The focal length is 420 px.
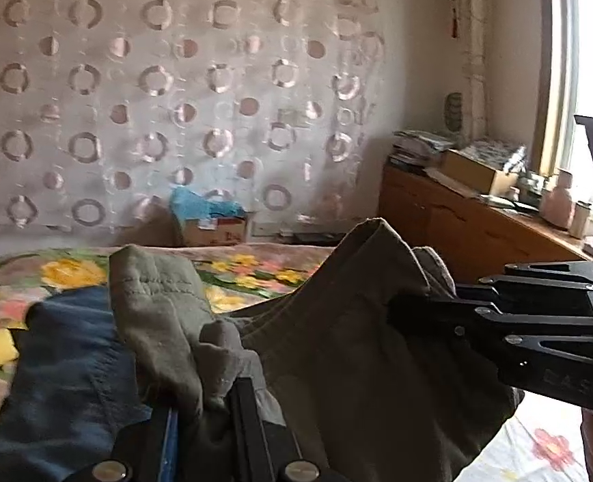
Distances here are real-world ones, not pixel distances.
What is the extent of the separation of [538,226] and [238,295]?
1256 millimetres

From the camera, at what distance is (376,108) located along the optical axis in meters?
2.211

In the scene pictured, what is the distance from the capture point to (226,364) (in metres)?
0.112

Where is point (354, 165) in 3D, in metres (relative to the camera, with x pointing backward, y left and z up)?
(-2.258, -0.322, 0.408)

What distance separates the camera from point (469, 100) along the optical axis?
2.057 metres

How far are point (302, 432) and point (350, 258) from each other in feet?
0.279

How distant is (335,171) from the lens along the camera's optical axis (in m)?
2.213

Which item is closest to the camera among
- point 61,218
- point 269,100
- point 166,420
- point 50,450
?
point 166,420

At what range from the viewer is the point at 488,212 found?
170.7 cm

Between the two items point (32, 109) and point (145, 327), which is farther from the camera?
point (32, 109)

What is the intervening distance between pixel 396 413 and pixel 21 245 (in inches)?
81.19

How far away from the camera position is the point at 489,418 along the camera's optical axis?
0.186m

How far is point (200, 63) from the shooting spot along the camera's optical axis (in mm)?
1799

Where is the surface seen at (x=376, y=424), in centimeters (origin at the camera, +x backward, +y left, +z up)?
(-17.1, -3.8, -7.9)

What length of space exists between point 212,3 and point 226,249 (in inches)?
46.40

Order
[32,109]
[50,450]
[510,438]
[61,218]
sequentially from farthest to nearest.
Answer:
[61,218] → [32,109] → [510,438] → [50,450]

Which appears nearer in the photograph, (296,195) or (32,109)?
(32,109)

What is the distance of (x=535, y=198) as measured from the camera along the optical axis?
1.773 metres

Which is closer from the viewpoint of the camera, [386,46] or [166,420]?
[166,420]

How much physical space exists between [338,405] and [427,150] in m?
2.123

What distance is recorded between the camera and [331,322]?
0.194 metres

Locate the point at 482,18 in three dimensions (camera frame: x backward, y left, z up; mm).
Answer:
(-1883, -1063, 1198)

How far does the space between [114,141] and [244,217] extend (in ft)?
2.349
